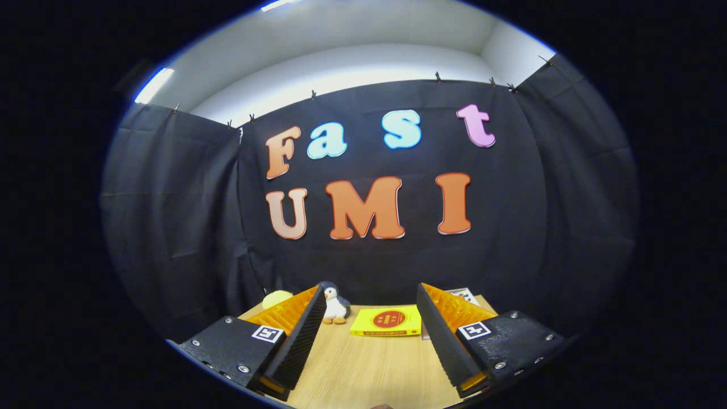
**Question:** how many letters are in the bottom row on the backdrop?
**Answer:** Three letters

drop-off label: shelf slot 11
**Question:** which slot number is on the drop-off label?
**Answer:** The label says slot 11.

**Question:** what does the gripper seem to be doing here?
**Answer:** Probably getting ready to pick something off the table

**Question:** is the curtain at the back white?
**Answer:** No, the curtain is black.

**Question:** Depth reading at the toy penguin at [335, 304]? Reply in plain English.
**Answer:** In this image, the depth of the toy penguin at [335, 304] is roughly 67.2 cm.

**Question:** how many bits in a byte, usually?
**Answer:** Eight bits

